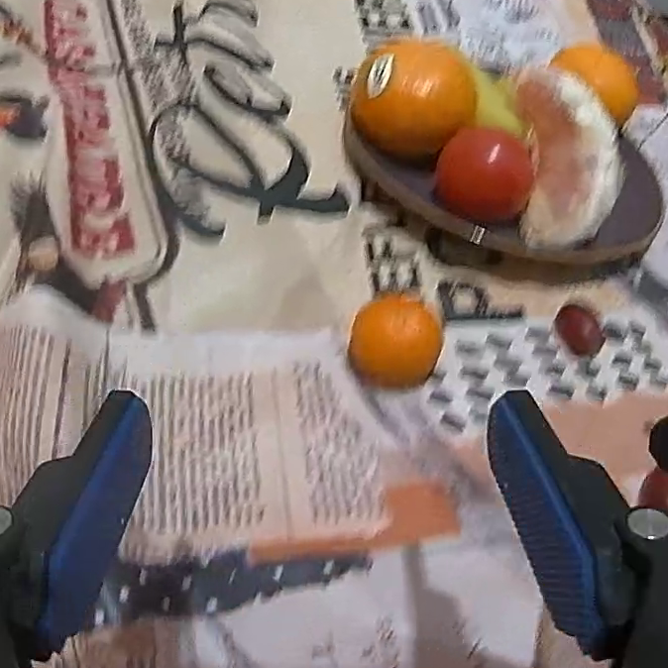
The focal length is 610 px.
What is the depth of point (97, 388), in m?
0.223
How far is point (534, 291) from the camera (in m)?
0.283
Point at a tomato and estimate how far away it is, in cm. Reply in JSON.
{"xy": [483, 166], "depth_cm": 27.6}
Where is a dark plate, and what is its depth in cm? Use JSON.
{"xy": [631, 224], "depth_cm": 30.6}
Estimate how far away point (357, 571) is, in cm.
18.5
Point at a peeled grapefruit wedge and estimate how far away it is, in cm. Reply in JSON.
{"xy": [571, 130], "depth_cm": 29.0}
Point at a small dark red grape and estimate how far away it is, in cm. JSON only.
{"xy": [577, 322], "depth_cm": 25.6}
